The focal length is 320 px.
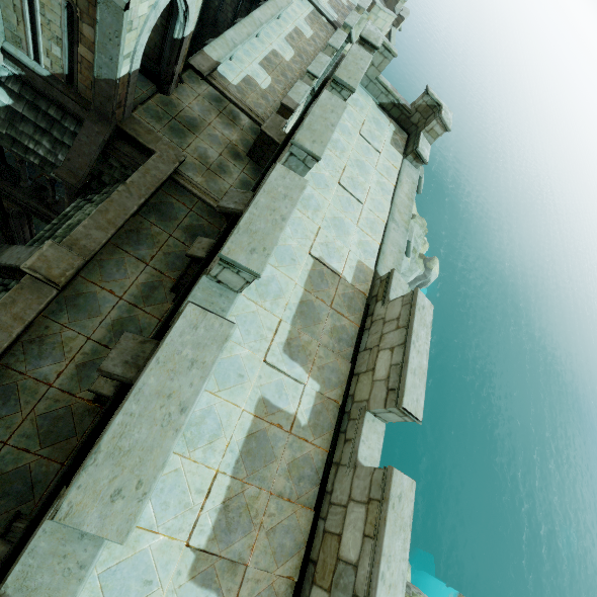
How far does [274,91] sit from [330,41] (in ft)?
15.3

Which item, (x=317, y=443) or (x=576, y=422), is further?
(x=576, y=422)

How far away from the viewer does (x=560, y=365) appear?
7712 cm

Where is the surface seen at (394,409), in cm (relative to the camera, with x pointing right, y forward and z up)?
(153, 514, -176)

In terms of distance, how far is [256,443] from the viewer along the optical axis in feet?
16.4

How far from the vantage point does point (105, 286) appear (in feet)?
29.5

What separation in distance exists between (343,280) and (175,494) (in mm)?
4917

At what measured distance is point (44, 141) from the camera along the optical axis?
34.0 ft

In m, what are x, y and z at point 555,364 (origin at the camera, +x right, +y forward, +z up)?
(61.81, 76.66, -15.88)

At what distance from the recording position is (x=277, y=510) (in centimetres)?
483

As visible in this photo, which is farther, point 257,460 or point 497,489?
point 497,489

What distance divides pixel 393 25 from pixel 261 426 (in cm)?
3336

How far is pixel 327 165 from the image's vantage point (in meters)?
8.35

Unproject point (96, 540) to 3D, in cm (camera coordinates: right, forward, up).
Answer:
(-199, 328, -239)

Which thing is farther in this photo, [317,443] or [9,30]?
[9,30]

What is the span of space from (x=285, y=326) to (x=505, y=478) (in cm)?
6441

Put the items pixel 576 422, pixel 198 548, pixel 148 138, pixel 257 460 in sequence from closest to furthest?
pixel 198 548, pixel 257 460, pixel 148 138, pixel 576 422

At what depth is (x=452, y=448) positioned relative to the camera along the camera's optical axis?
171ft

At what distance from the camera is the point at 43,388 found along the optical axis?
7.59m

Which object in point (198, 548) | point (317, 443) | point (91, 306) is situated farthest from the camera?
point (91, 306)

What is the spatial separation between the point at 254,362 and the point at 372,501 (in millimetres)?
2625

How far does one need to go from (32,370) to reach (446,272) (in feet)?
217

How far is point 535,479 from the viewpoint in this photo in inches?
2201
